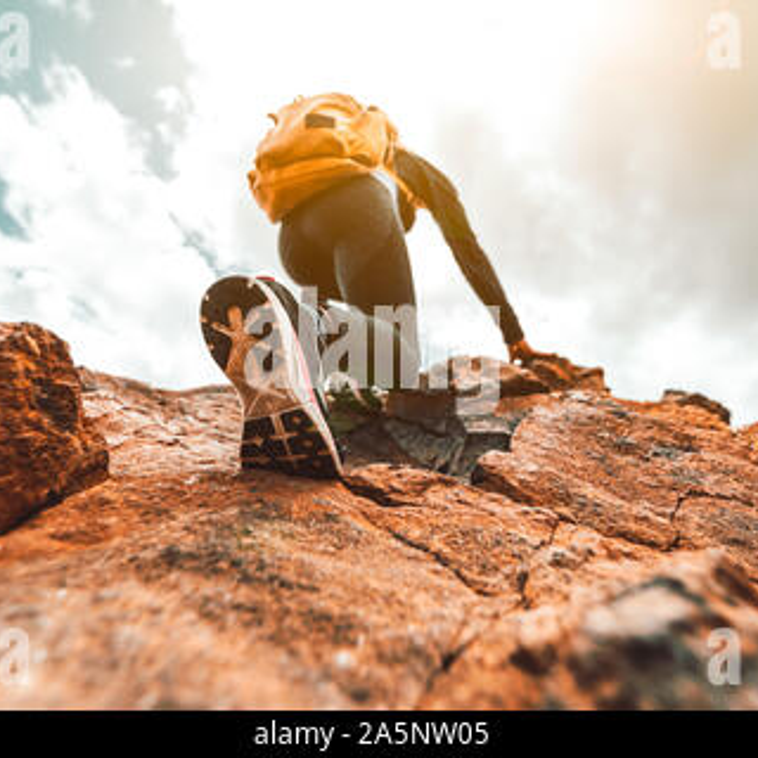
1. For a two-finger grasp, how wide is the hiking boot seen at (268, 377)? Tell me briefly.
About 113 millimeters.
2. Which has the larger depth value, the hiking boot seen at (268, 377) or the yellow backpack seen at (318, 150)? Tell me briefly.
the yellow backpack
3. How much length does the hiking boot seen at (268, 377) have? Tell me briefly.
Around 276 millimeters long.
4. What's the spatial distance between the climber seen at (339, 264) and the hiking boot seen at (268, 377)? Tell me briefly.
Approximately 423 millimeters.
